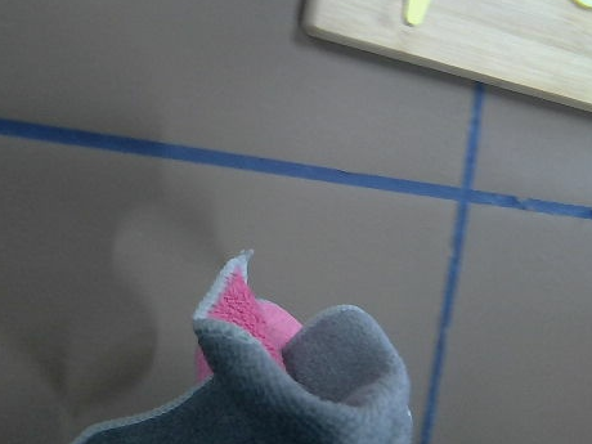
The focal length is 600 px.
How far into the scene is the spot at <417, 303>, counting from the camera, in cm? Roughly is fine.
44 cm
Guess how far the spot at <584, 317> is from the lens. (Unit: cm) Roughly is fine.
50 cm
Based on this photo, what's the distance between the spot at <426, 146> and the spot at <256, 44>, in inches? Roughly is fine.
6 in
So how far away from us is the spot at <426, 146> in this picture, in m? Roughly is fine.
0.43 m
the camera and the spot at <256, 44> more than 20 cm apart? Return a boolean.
true
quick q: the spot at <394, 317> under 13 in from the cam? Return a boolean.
false
